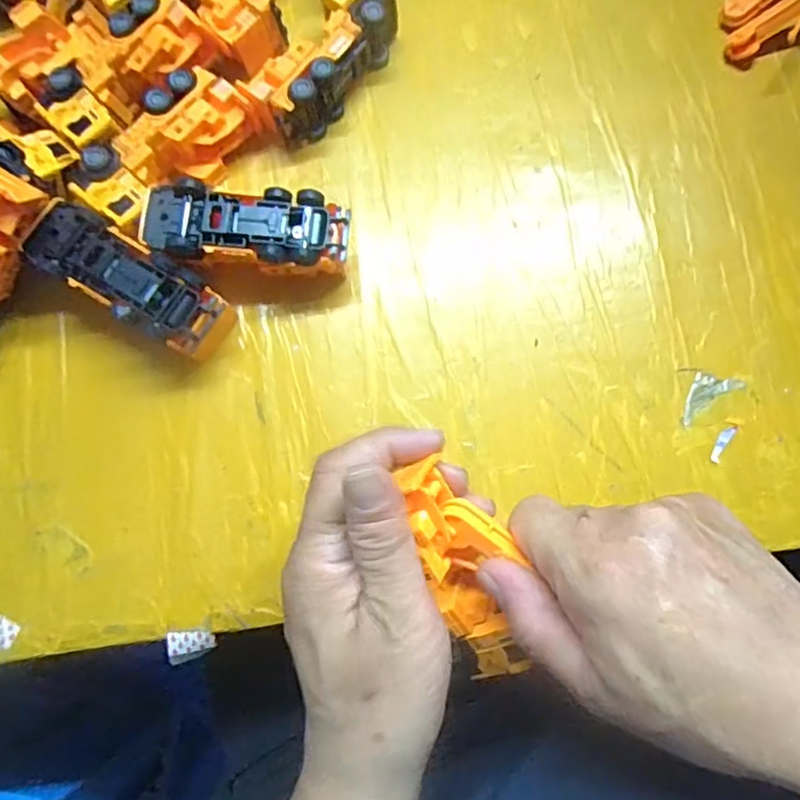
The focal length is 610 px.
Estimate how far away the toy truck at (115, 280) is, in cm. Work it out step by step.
Opposite edges: (35, 224), (224, 337)
Real size ≈ 11.9 cm
Apparent size = √((224 - 35)² + (337 - 224)²) = 220 px
Distance = focal length · real size / apparent size = 610 · 11.9 / 220 = 33.0 cm
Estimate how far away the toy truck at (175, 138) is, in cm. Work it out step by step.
Opposite edges: (93, 209), (239, 91)
Real size ≈ 10.6 cm
Apparent size = √((239 - 93)² + (209 - 91)²) = 188 px
Distance = focal length · real size / apparent size = 610 · 10.6 / 188 = 34.4 cm
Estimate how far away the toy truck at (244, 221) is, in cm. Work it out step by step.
Opposite edges: (141, 217), (349, 236)
Real size ≈ 11.5 cm
Apparent size = √((349 - 141)² + (236 - 217)²) = 209 px
Distance = focal length · real size / apparent size = 610 · 11.5 / 209 = 33.6 cm
